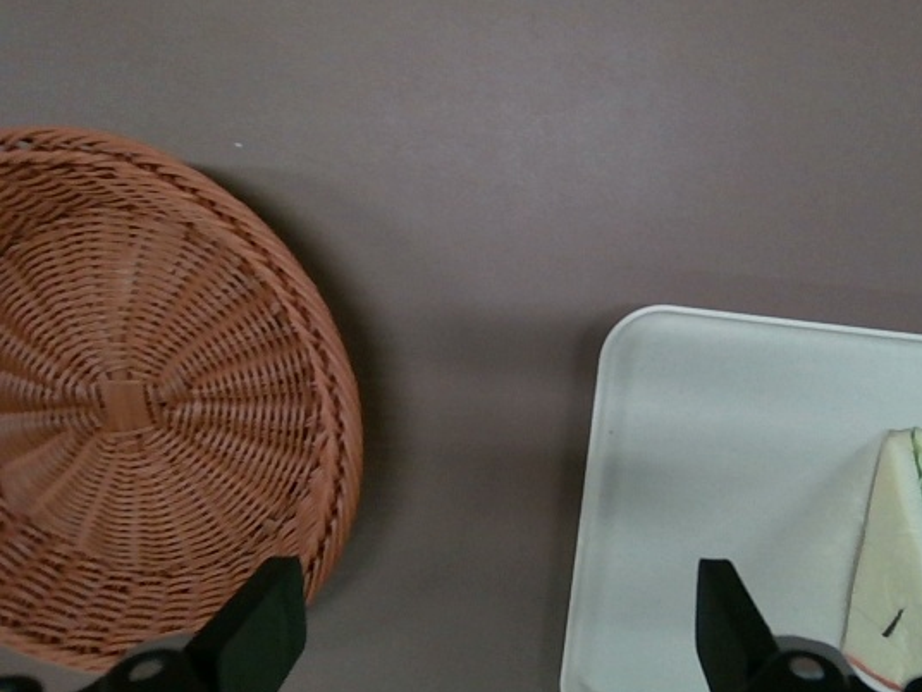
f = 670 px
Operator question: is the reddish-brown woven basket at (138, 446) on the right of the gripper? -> No.
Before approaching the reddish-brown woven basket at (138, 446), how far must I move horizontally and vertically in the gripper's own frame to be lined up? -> Left by 9.0 inches / down by 1.5 inches.
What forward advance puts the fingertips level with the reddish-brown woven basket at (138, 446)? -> 8.6 inches.
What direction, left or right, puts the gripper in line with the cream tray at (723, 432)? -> Right.
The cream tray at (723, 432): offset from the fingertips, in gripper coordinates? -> Right by 4.3 inches / down by 1.1 inches / forward by 8.3 inches.
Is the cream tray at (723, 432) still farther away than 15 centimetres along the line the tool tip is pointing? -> Yes.
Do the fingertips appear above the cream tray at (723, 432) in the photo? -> No.
